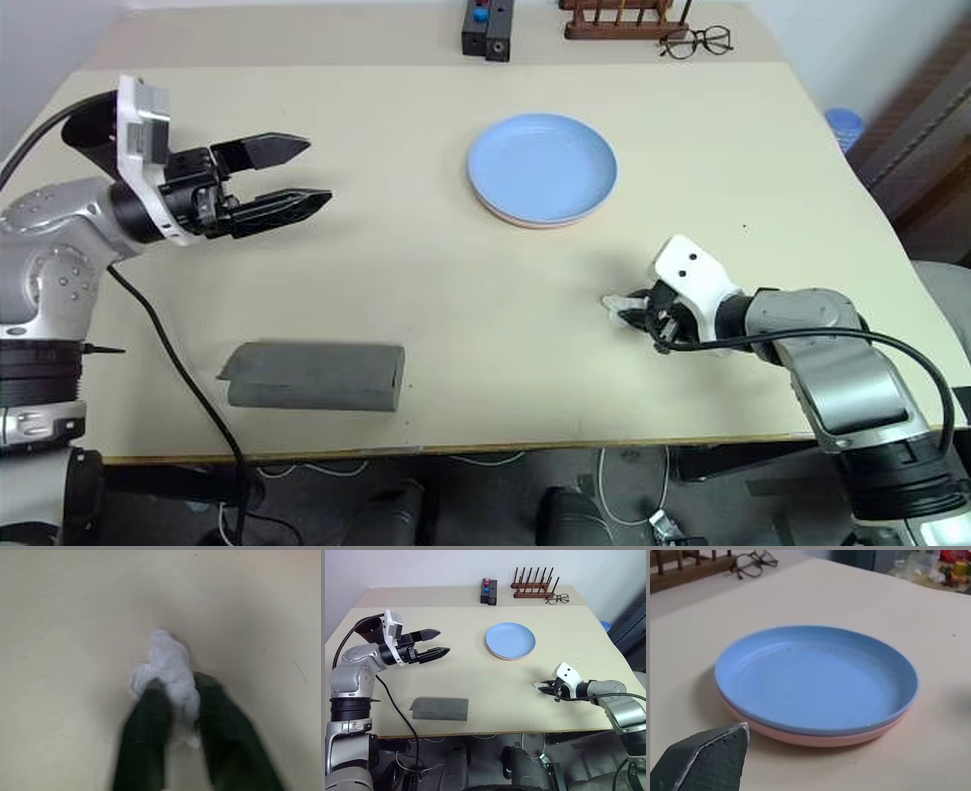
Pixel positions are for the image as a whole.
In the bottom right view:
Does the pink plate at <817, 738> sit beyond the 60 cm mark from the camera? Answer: No
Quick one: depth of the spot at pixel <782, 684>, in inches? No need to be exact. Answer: The camera is 15 in from the spot at pixel <782, 684>.
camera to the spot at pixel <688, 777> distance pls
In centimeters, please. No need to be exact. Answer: It's about 7 cm away.
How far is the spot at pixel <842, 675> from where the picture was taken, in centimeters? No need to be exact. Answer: 41 cm from the camera.
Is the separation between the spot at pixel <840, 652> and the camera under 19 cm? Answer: No
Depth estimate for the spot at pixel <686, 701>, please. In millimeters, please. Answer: That's 366 mm.
